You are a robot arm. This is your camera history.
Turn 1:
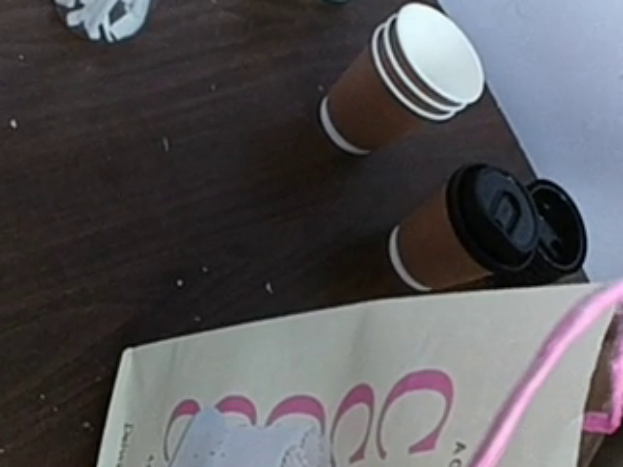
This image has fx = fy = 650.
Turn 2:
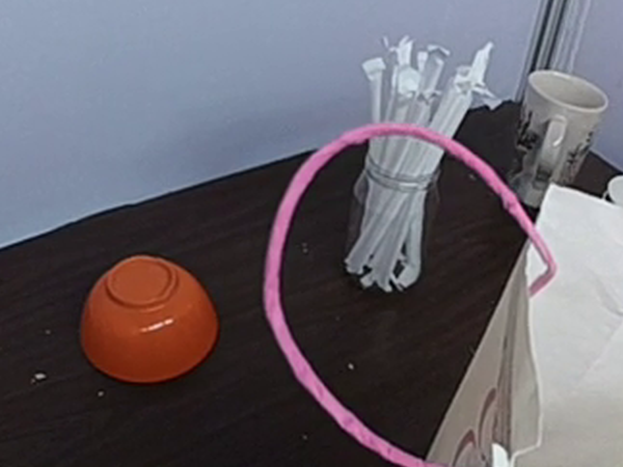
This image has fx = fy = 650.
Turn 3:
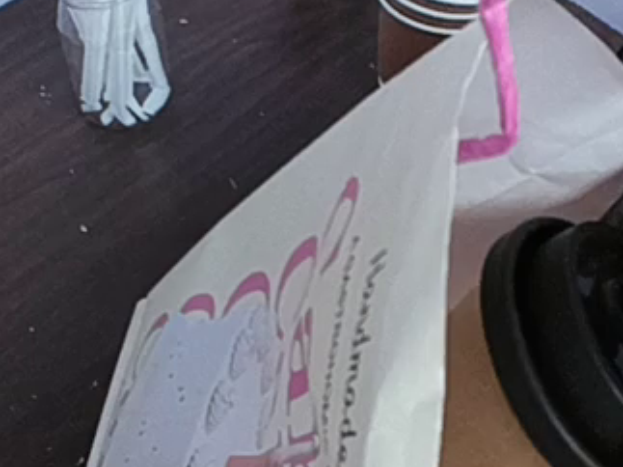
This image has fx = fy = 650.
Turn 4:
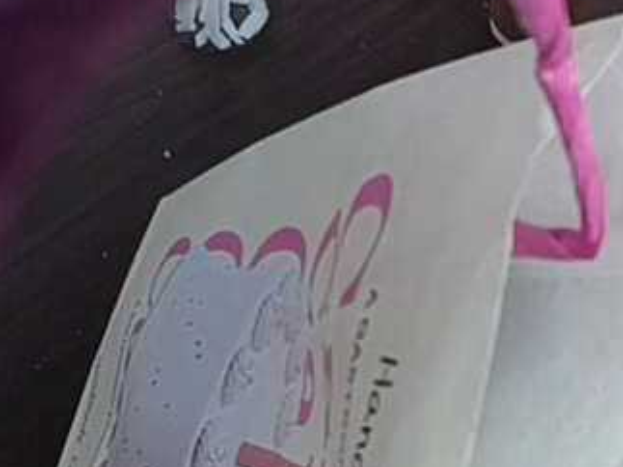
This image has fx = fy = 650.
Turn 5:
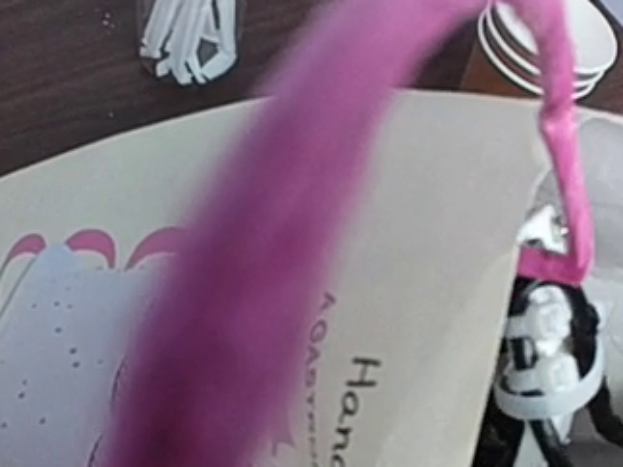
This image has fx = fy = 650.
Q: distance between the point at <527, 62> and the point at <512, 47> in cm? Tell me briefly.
Close to 1.3 centimeters.
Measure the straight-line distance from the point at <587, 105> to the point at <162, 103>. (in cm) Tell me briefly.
34.9 centimeters or so.
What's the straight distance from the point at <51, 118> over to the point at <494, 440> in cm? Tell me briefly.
About 37.6 centimeters.
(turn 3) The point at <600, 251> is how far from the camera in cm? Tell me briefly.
Looks like 16.1 centimeters.
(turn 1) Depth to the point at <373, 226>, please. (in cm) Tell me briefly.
52.9 centimeters, roughly.
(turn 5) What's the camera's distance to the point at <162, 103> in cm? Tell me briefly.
44.2 centimeters, roughly.
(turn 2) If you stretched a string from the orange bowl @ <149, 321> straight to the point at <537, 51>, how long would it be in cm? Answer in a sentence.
I get 71.4 centimeters.
